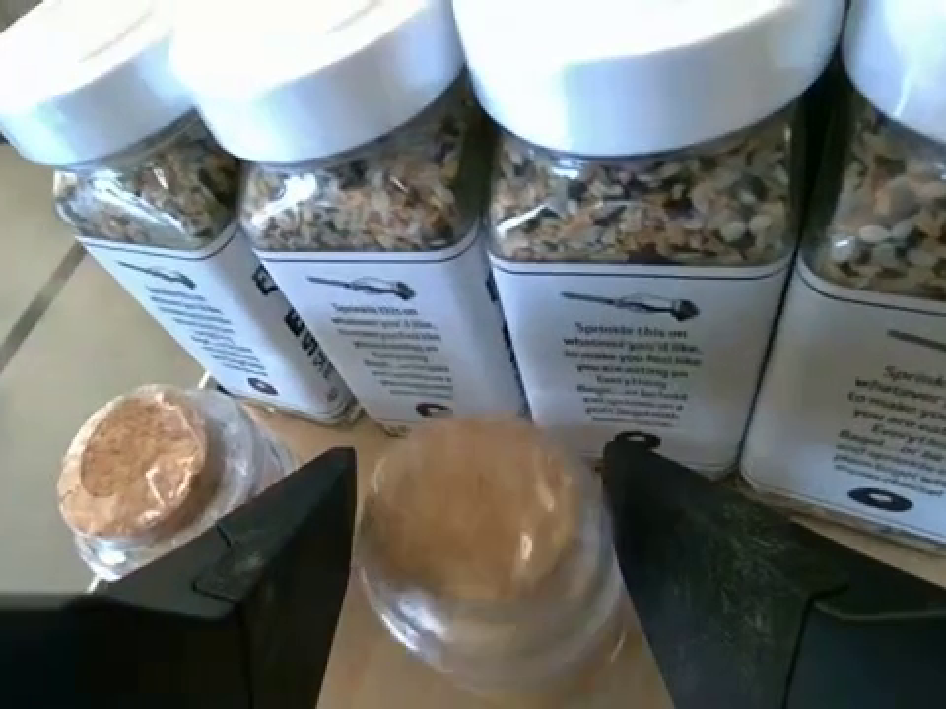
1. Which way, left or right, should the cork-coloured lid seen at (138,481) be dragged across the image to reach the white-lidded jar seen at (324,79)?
Right.
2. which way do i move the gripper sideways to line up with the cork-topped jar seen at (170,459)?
Left.
